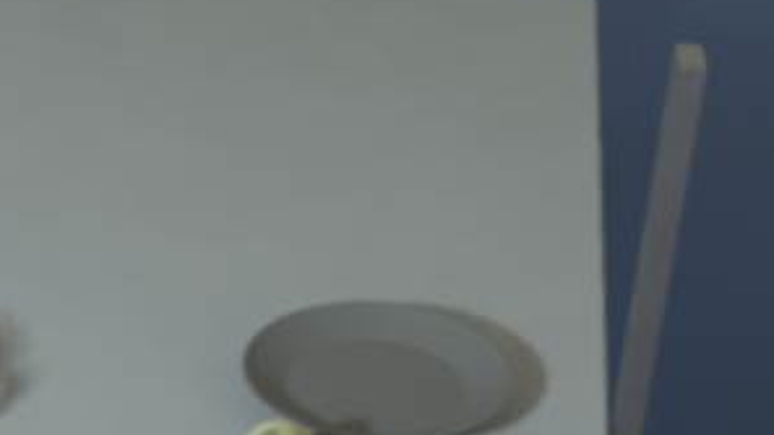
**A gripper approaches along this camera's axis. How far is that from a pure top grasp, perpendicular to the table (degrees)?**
64

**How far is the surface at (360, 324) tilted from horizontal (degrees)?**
26

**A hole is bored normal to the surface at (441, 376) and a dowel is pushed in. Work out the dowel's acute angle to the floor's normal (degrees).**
1

